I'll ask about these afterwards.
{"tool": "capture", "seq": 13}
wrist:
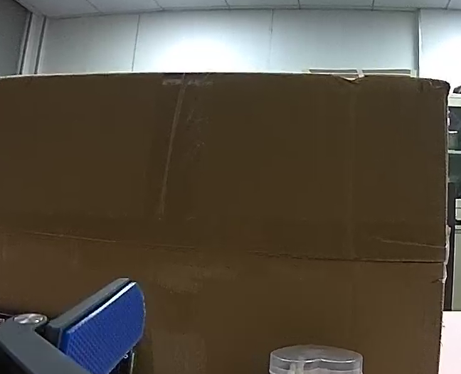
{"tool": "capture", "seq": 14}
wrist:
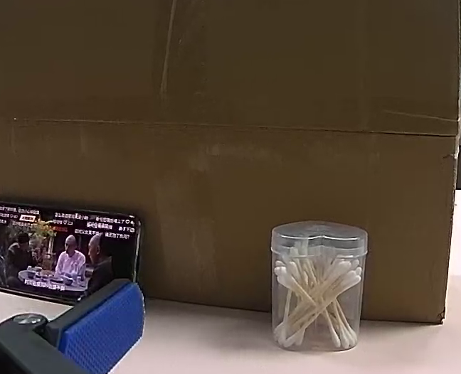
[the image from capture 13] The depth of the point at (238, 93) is 40.8 cm.
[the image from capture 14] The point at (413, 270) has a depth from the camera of 36.7 cm.
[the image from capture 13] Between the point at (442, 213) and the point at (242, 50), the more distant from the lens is the point at (242, 50).
